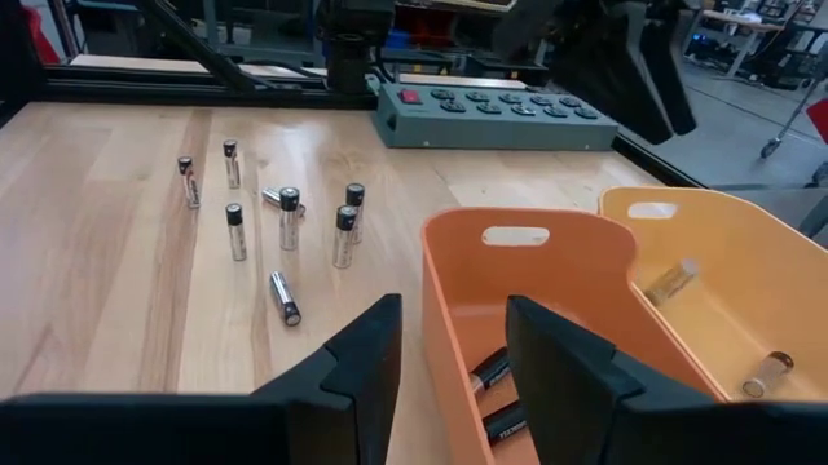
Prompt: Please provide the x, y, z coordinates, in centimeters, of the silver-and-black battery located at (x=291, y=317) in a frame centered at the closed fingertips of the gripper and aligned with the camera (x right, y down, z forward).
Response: (-8.8, 3.3, 15.2)

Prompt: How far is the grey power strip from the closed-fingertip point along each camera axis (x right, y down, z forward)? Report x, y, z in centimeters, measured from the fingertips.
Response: (0.5, -15.6, 37.8)

